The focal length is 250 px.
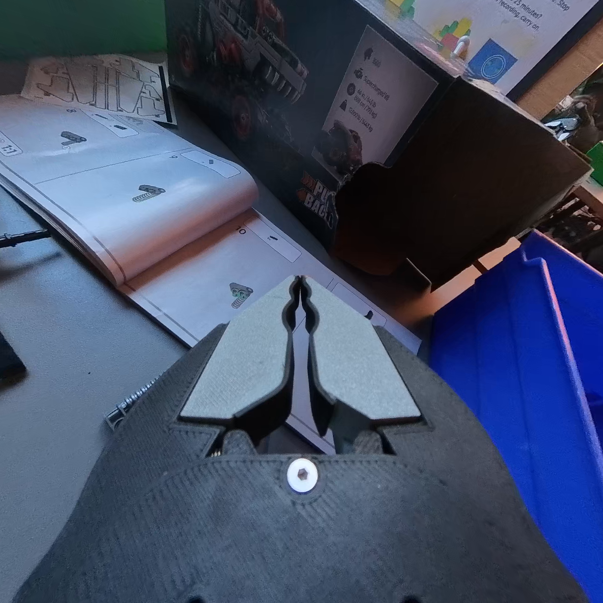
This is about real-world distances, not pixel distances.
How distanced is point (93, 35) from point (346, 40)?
0.28 metres

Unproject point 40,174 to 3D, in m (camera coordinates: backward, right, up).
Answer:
(-0.161, -0.166, 0.081)

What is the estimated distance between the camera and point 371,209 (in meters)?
0.22

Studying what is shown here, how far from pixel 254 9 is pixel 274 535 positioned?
0.28 m

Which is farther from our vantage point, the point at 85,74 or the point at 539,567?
the point at 85,74

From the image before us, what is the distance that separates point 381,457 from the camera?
0.05 meters

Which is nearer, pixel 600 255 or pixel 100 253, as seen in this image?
pixel 100 253

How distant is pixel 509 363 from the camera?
0.465 ft

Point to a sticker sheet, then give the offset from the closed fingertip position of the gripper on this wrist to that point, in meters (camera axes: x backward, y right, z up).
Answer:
[98, 84], offset (-0.086, -0.191, 0.190)

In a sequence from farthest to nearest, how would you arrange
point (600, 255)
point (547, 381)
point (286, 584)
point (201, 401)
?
point (600, 255) > point (547, 381) > point (201, 401) > point (286, 584)

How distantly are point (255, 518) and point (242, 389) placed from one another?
31 millimetres

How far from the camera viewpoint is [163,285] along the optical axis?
0.538 feet

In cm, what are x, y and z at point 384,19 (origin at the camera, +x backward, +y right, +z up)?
(-14.2, 4.7, 15.9)

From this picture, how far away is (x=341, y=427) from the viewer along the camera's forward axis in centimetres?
7.1

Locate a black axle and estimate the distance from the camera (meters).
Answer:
(23, 238), 0.139 meters

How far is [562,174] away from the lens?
0.16 meters

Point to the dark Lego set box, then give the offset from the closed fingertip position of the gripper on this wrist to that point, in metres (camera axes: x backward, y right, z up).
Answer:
(359, 114), offset (-0.012, 0.038, 0.108)

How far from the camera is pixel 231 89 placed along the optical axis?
0.22 meters

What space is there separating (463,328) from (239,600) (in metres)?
0.21

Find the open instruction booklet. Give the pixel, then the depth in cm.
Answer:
[130, 182], 17.0 cm

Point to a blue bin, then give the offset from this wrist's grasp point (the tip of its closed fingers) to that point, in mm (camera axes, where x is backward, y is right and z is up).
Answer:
(522, 359), offset (17, 119, -45)

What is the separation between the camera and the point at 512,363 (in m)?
0.14
